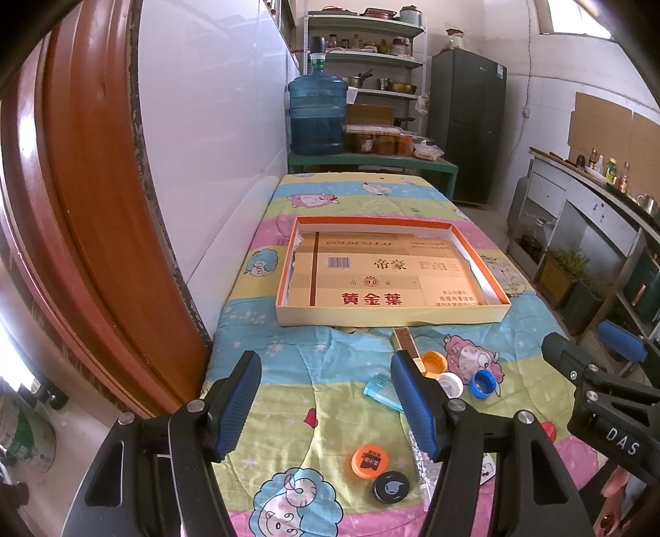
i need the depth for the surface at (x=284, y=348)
26.6 centimetres
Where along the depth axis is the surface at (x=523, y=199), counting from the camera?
126.0 centimetres
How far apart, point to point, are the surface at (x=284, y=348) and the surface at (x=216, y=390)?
18.5 centimetres
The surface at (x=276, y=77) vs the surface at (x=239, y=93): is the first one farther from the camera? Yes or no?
Yes
